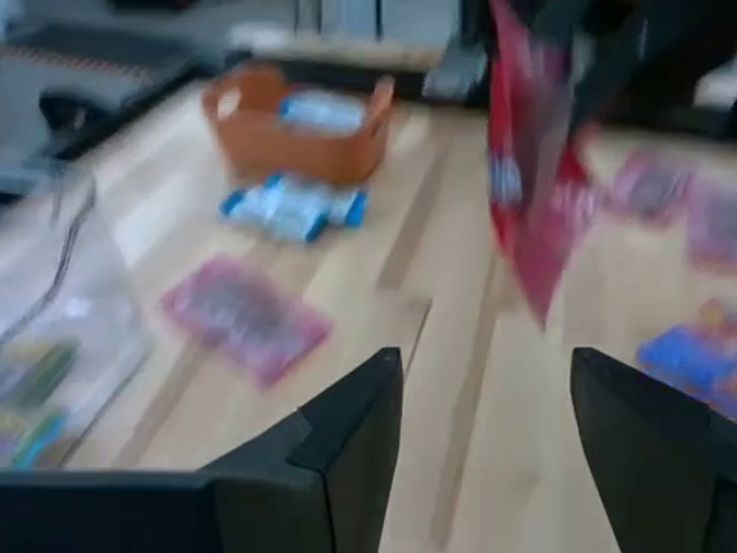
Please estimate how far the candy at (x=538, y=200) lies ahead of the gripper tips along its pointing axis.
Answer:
Roughly 0.009 m.
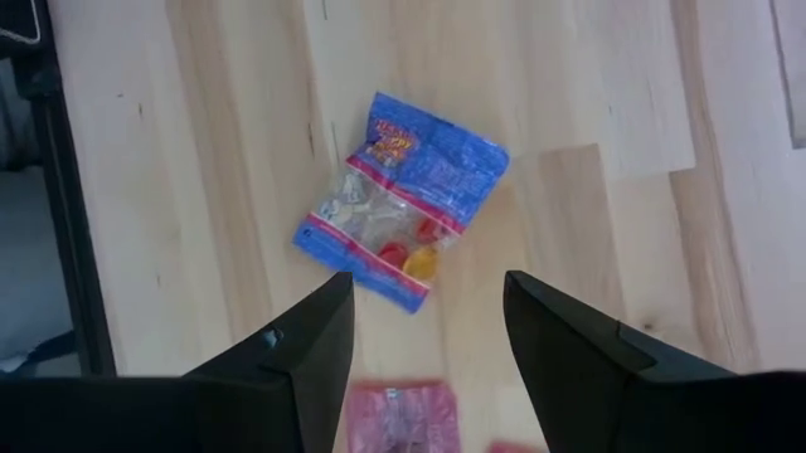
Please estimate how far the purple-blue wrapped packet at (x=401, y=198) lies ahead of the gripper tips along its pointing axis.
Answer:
Roughly 0.096 m.
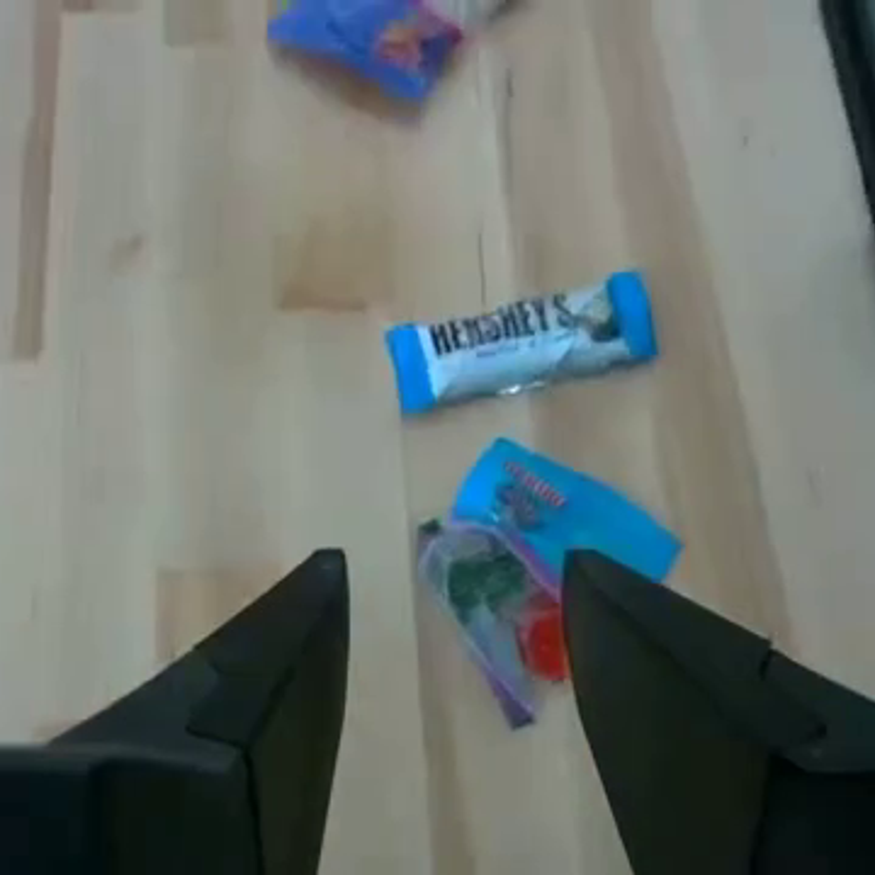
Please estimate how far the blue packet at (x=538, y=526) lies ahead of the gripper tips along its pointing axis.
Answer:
Roughly 0.138 m.
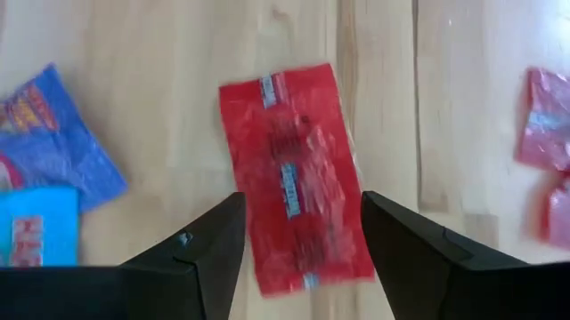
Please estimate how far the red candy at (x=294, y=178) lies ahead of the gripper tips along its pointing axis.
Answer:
Roughly 0.036 m.
